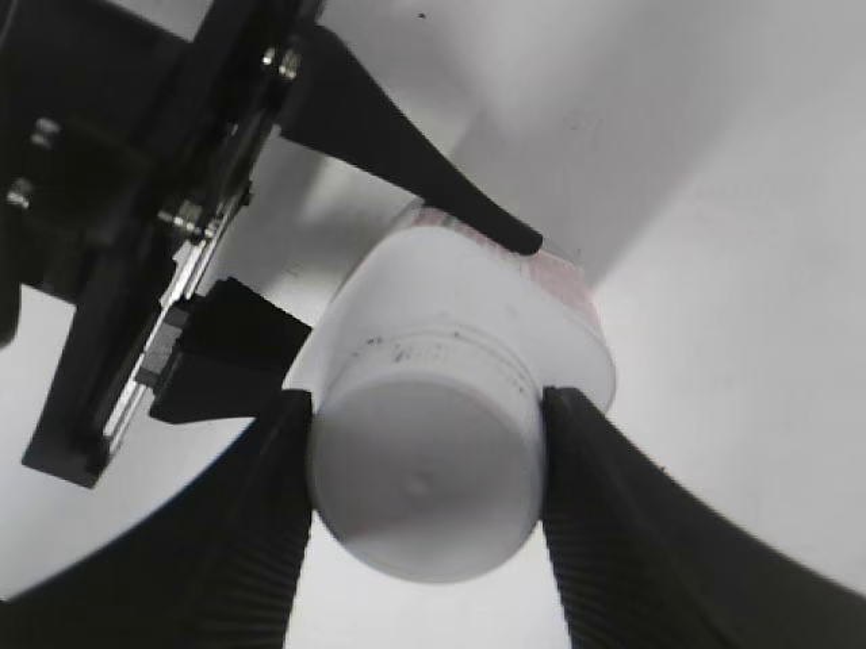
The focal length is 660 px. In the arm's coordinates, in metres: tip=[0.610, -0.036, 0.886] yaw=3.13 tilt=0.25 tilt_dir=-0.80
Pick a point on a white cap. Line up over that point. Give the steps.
White cap: at (428, 440)
Spot straight below the gripper: (429, 438)
Gap right in the picture ≈ 0.005 m
Gap up in the picture ≈ 0.013 m
Picture right, in the arm's axes = (cos(yaw), sin(yaw)) = (cos(3.13), sin(3.13)) = (-1.000, 0.012)
Picture up, in the arm's axes = (-sin(yaw), cos(yaw)) = (-0.012, -1.000)
Move = gap right · picture right + gap up · picture up = 0.005 · (-1.000, 0.012) + 0.013 · (-0.012, -1.000) = (-0.005, -0.013) m
New position = tip + move = (0.610, -0.036) + (-0.005, -0.013) = (0.605, -0.049) m
Length of the move = √((-0.005)² + (-0.013)²) = 0.014 m
Already lined up (within 0.02 m)? 0.014 < 0.02, so yes
